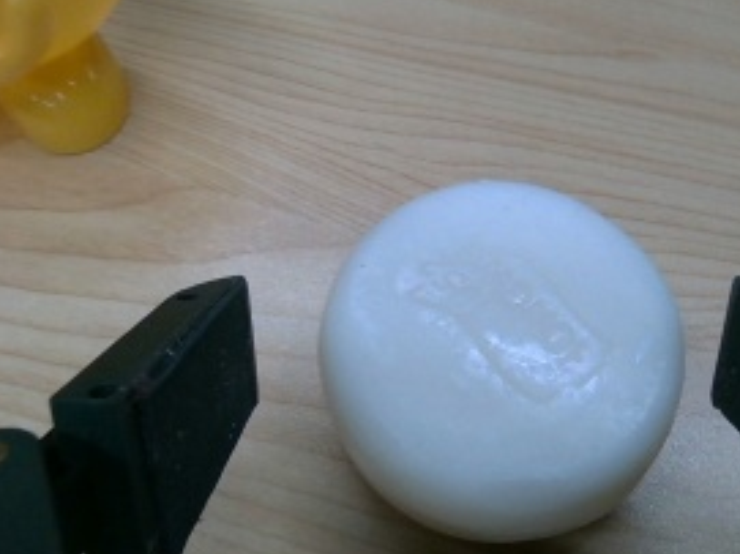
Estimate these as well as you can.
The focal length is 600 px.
Query: check: width of the white soap bar seen at (x=503, y=326) < 4cm?
Result: No
Query: Estimate how far from the lens the white soap bar seen at (x=503, y=326) is.
Result: The white soap bar seen at (x=503, y=326) lies at roughly 10.0cm from the camera.
